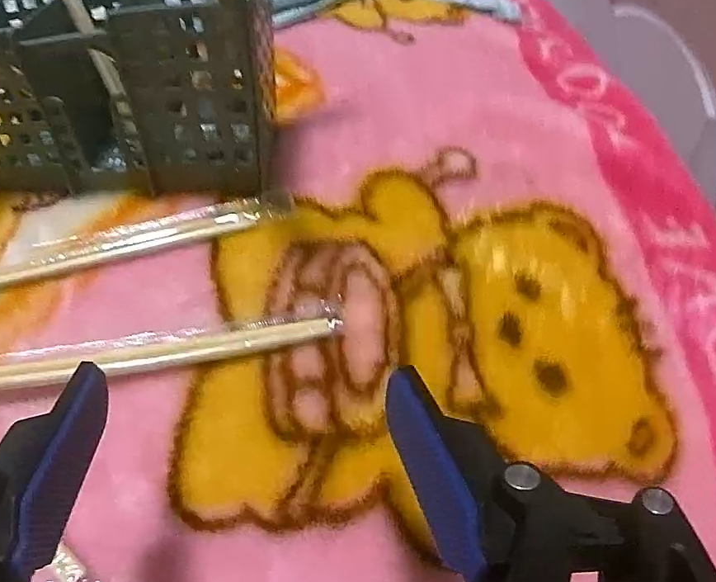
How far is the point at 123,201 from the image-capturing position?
0.804ft

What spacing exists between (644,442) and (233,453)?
16.7 cm

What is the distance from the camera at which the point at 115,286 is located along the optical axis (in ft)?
0.696

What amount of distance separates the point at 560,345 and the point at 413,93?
19.6 centimetres

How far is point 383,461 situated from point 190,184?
0.547ft

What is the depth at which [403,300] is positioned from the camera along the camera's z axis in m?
0.220

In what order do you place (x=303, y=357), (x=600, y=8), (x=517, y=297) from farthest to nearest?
(x=600, y=8) > (x=517, y=297) > (x=303, y=357)

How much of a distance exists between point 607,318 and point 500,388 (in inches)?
2.76

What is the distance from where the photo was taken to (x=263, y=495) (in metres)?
0.164

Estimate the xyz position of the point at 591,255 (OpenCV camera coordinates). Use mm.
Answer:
(122, -16, 243)

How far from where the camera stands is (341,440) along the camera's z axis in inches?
7.07

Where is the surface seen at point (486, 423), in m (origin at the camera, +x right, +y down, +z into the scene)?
(0.051, 0.050, 0.187)

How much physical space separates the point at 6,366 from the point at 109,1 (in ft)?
0.663

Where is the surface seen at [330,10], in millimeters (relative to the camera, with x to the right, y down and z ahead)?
(-15, -251, 409)

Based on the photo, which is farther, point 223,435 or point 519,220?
point 519,220

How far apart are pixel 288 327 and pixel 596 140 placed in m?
0.231

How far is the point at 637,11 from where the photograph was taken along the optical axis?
0.432 metres

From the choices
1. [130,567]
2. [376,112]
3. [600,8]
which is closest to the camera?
[130,567]

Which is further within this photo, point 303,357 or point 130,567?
point 303,357

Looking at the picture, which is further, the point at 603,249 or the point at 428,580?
the point at 603,249

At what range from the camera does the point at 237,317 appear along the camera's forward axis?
20.8 centimetres

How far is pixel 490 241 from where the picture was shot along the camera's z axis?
0.245 metres

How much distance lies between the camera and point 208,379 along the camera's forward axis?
0.190 meters
